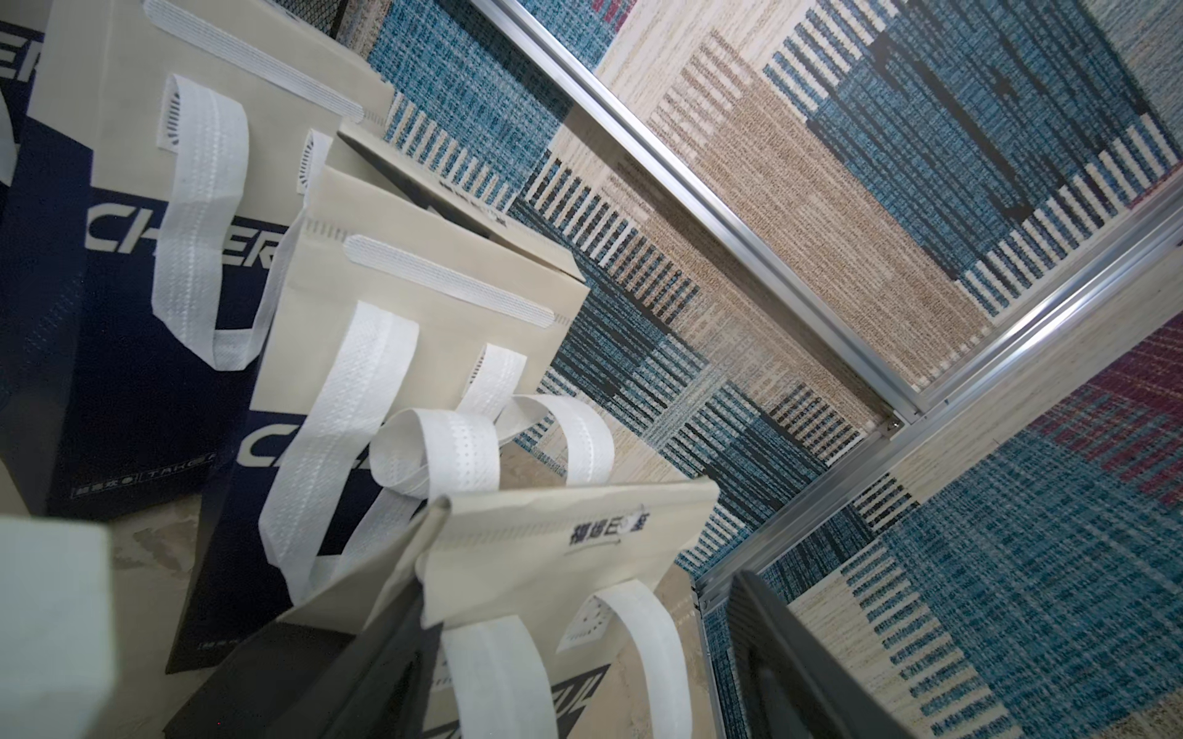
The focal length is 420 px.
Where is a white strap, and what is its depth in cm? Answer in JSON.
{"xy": [376, 352], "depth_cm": 16.3}
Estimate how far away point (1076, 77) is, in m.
0.414
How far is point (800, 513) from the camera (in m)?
0.595
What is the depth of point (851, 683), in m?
0.064
